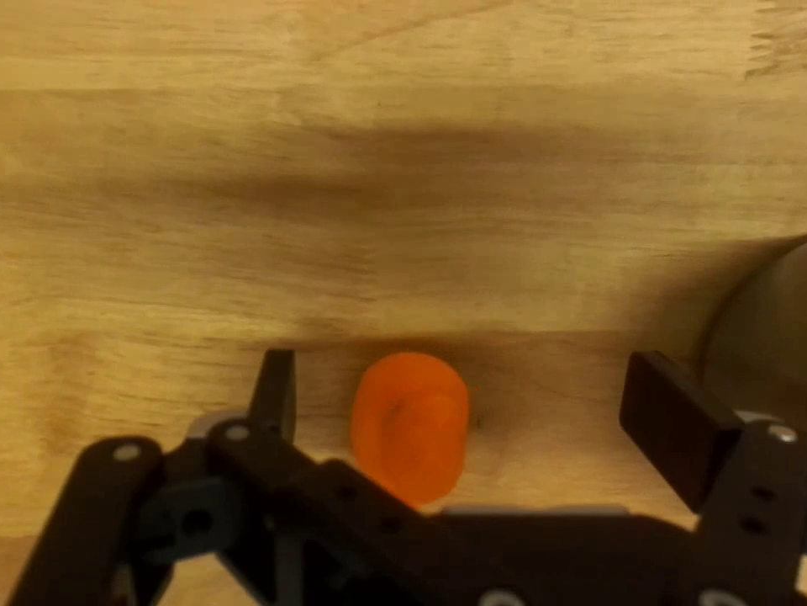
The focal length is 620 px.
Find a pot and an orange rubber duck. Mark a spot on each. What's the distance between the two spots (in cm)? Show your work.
Pot: pixel (796, 336), depth ≈ 16.2 cm
Orange rubber duck: pixel (410, 421), depth ≈ 17.8 cm
Gap in the image plane ≈ 10.3 cm
Depth gap = 17.8 - 16.2 = 1.6 cm
Total distance = √(gap in the image plane² + depth gap²) = √(10.3² + 1.6²) = 10.4 cm
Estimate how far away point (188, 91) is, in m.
0.187
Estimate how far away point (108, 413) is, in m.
0.213
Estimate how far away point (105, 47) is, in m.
0.185
